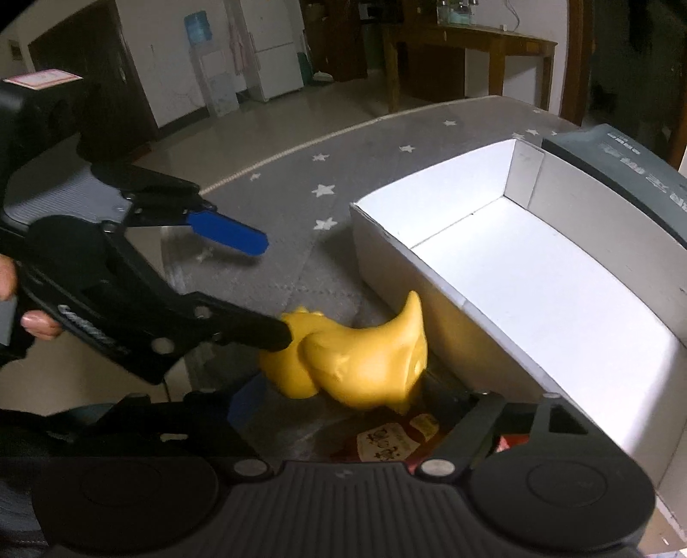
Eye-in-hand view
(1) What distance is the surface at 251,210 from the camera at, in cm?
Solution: 32.2 cm
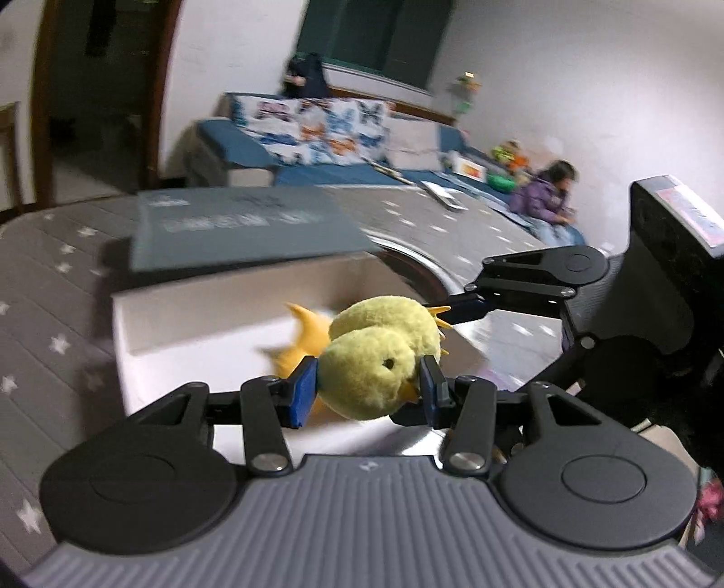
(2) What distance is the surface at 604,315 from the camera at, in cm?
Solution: 14.8 cm
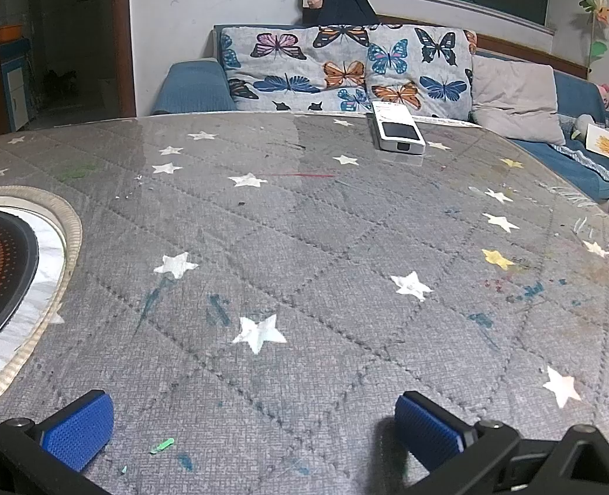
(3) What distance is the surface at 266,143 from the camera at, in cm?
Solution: 40.8 cm
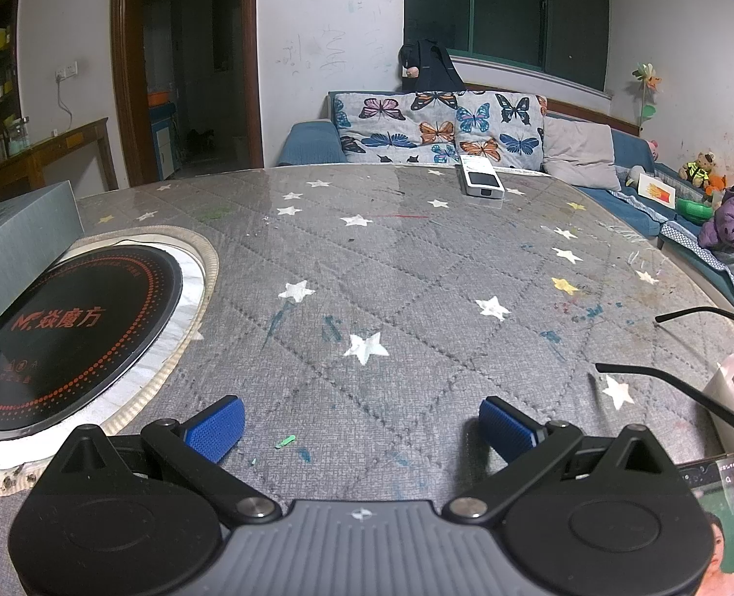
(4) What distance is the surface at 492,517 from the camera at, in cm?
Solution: 5.2 cm
